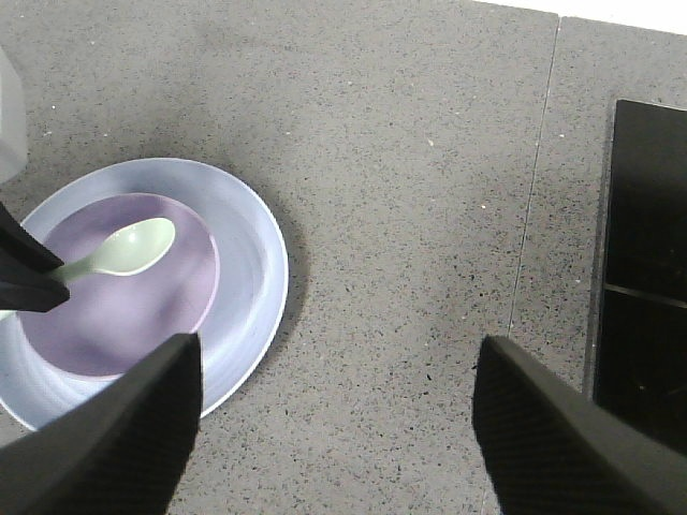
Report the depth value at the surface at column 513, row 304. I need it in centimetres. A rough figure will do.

40

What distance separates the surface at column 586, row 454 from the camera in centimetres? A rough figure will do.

7

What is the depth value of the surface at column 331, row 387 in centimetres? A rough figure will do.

38

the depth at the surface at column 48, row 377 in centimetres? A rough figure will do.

38

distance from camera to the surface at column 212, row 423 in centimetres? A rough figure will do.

37

